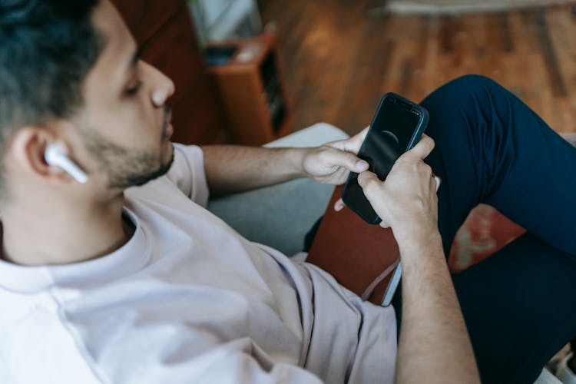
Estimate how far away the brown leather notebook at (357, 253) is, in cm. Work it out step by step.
Edges: (320, 221), (393, 272)
Real span ≈ 17.2 cm
Apparent span = sqrt((393 - 320)^2 + (272 - 221)^2) = 89 px
Focal length ≈ 490 px
Distance from the camera = focal length * real span / apparent span = 490 * 17.2 / 89 = 94.7 cm
